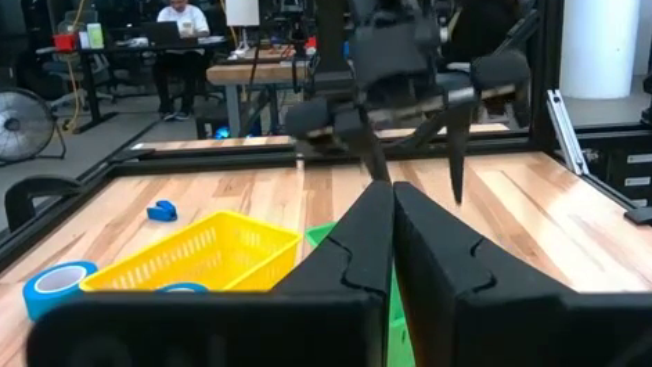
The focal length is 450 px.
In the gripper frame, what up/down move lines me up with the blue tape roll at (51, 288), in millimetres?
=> The up/down offset of the blue tape roll at (51, 288) from the tool axis, in gripper coordinates, is 224 millimetres down.
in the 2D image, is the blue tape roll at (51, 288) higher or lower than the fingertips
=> The blue tape roll at (51, 288) is lower in the 2D image.
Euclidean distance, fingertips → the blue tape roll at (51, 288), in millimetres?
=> The fingertips are 428 millimetres from the blue tape roll at (51, 288).
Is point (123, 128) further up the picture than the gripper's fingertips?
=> Yes.
